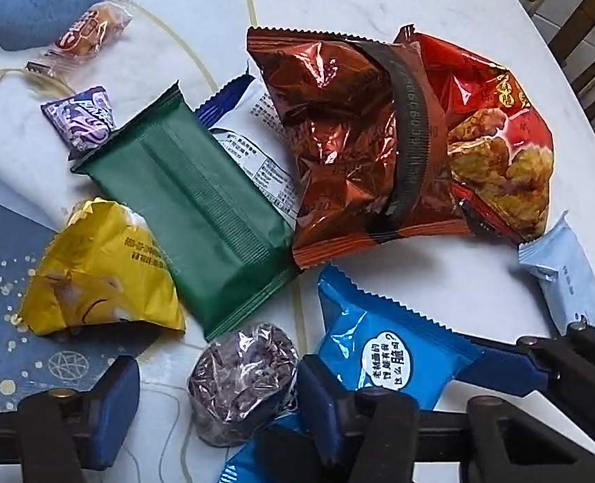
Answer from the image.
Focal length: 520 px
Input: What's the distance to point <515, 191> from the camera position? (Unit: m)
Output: Approximately 0.228 m.
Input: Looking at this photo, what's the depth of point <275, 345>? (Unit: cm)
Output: About 15.3 cm from the camera.
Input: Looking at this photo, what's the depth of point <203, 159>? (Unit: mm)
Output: 185 mm or so.
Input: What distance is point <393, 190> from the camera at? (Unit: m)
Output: Maybe 0.174 m.
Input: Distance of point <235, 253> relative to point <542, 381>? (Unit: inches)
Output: ~4.8 in
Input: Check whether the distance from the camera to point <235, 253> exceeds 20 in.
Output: no
